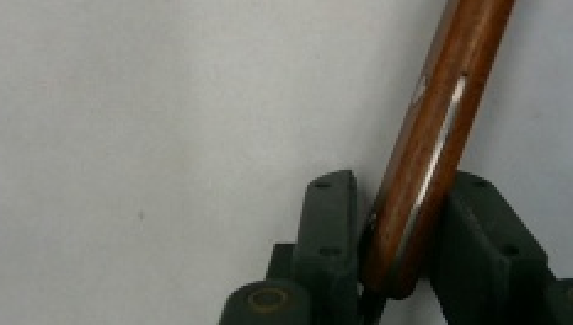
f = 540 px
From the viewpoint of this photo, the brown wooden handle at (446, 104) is 8.1 centimetres away.
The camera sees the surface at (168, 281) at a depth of 11.5 centimetres.
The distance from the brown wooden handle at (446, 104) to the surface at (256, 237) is 5.1 centimetres.
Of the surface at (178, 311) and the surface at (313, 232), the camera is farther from the surface at (178, 311).
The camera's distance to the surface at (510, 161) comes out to 10.6 centimetres.
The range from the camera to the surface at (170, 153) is 11.6 centimetres.
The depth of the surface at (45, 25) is 12.2 centimetres.
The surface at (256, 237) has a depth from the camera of 11.3 centimetres.
